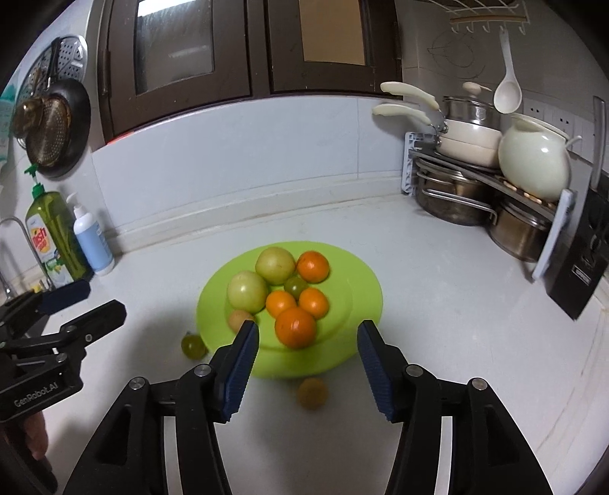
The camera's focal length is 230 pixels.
Prompt: Looking at this photo, what's the depth of the spot at pixel column 251, row 172 (centimeters)? Spell it out.
Response: forty-four centimetres

Prompt: Looking at this photo, what's the depth of the spot at pixel column 188, row 115 (centimeters)? Spell it out.
Response: thirty-four centimetres

Prompt: Looking at this photo, what's the depth of the spot at pixel column 438, row 152 (centimeters)? Spell it out.
Response: forty-two centimetres

